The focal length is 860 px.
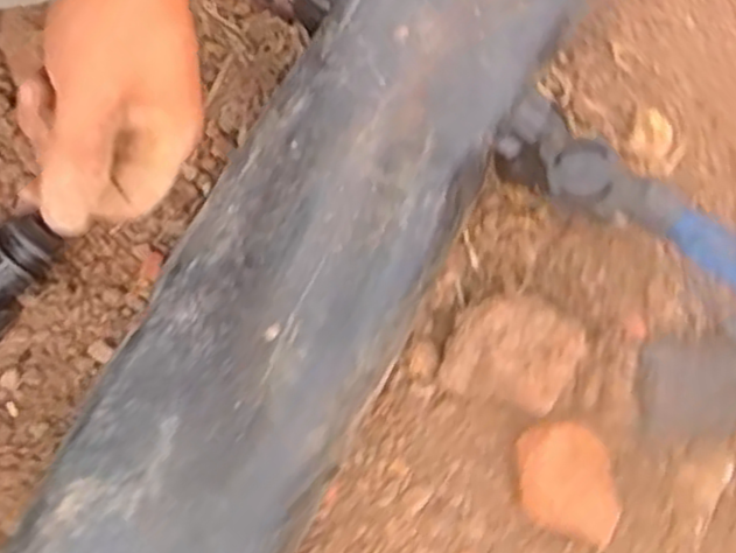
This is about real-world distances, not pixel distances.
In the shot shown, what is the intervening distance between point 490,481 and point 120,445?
173mm

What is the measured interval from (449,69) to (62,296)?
0.762 ft

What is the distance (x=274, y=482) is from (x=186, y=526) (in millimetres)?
38

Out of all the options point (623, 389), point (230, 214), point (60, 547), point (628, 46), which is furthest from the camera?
point (628, 46)

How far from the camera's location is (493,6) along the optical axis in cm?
38.8

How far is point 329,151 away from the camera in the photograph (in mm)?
369

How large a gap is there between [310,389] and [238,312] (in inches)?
1.78

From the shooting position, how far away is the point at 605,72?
474mm

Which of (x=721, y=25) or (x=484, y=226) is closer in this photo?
(x=484, y=226)

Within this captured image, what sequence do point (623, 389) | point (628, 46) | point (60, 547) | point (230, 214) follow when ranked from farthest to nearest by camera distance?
1. point (628, 46)
2. point (623, 389)
3. point (230, 214)
4. point (60, 547)

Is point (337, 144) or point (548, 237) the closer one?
point (337, 144)

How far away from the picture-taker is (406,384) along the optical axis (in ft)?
1.379

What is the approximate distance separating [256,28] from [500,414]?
0.238 metres

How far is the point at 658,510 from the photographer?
406 millimetres

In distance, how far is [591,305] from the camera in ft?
1.395

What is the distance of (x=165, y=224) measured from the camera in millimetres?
449

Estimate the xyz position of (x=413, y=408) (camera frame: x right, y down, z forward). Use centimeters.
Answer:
(2.2, 6.5, 41.9)

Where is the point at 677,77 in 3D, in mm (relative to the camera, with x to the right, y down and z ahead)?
(174, -112, 476)

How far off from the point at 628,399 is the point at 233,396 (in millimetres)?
188

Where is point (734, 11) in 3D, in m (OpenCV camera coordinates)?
(0.215, -0.156, 0.497)

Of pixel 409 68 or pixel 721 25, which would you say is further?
pixel 721 25

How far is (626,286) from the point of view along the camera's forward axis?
42.1cm

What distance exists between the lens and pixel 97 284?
45.2 cm
